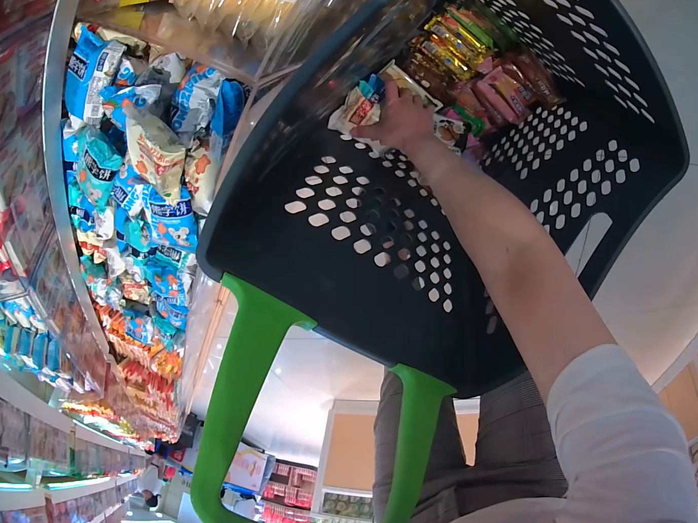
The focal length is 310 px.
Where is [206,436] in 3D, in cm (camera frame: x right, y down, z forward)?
(-11.9, 13.7, 20.2)

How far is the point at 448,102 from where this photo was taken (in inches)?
20.20

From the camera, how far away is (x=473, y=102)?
1.800 feet

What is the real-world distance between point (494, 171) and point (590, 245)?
0.308 m

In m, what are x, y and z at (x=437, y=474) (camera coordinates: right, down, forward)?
(0.133, 0.340, 0.395)

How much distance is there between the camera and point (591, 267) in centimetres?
29.0

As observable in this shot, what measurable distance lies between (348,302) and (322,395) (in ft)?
6.218

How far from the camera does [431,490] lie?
1.235 feet

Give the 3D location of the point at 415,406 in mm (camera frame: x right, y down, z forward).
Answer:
(73, 164, 320)

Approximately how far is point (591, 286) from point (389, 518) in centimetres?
35.5

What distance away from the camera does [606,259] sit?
0.907 ft

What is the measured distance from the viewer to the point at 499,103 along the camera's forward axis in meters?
0.534

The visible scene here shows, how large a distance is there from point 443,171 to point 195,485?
40.2 centimetres

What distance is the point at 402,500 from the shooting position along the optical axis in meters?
0.259

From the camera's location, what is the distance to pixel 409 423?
31.2cm

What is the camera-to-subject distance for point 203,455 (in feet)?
0.633

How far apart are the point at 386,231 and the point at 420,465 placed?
0.993 feet
